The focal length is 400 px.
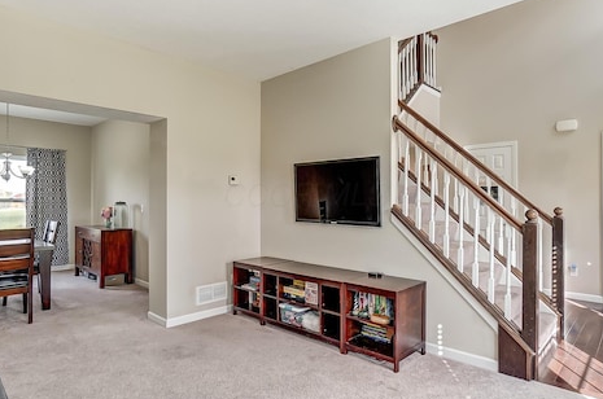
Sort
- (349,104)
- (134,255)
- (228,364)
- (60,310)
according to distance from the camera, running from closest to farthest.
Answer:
1. (228,364)
2. (349,104)
3. (60,310)
4. (134,255)

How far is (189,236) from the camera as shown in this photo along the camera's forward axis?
4.19 metres

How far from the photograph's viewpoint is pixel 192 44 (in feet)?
12.2

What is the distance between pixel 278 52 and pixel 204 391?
2.97 metres

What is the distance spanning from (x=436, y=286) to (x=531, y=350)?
759 millimetres

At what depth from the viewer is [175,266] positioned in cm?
407

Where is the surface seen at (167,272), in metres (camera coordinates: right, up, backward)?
(-1.33, -0.73, -4.02)

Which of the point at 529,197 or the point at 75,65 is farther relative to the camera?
the point at 529,197

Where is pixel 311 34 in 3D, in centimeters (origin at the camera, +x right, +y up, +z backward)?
(9, 144, -348)

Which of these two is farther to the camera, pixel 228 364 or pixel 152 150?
pixel 152 150

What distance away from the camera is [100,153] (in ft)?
23.9

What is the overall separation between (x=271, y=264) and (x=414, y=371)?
1754mm

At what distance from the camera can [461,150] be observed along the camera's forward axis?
402 cm

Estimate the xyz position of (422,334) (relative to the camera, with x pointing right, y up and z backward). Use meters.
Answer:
(0.97, -1.09, -3.25)

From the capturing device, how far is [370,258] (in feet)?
12.1

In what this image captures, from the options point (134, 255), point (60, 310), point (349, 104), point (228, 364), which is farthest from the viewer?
point (134, 255)

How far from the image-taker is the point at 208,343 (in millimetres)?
3504

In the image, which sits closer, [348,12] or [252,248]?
[348,12]

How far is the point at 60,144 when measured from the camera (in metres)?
7.16

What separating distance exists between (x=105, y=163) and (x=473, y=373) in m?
6.57

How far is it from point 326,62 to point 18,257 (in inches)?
145

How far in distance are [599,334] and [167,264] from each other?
4.07 m

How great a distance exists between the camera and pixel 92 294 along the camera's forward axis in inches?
211
